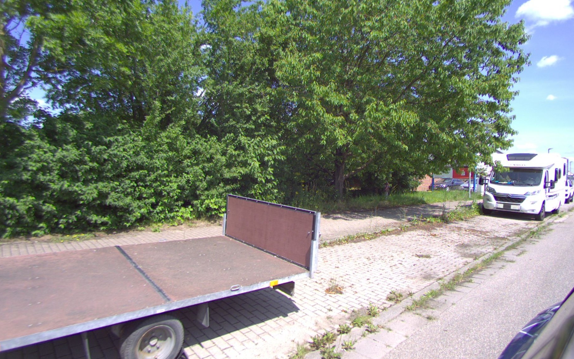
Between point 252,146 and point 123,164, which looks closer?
point 123,164

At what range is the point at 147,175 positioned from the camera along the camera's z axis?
23.0ft

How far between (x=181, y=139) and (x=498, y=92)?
8.56m

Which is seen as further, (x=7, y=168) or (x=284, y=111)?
(x=284, y=111)

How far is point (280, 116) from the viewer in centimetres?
1175

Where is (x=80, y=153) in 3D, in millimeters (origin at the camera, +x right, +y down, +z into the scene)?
(-3945, -471, 5829)

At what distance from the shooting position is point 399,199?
54.2 ft

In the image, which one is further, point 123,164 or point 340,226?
point 340,226

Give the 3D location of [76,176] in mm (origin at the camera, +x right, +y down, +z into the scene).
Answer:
(-4171, -52, 6066)

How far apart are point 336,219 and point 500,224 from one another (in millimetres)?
5944

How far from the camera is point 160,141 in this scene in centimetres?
780

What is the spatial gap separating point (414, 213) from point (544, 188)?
18.1ft

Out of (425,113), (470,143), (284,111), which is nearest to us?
(425,113)

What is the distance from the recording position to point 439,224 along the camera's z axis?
32.6 ft

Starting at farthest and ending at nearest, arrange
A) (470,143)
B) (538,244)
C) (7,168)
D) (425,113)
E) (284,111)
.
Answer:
(284,111) > (470,143) > (425,113) > (538,244) > (7,168)

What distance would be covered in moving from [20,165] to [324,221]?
6921 mm

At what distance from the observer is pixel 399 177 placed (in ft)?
85.4

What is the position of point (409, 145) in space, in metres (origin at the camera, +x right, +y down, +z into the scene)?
(4.50, -1.22, 11.53)

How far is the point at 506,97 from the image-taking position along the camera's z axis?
887 cm

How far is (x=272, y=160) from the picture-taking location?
9.18 m

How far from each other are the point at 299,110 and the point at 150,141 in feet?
13.1

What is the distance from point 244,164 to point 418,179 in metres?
22.5

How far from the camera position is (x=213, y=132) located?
933cm
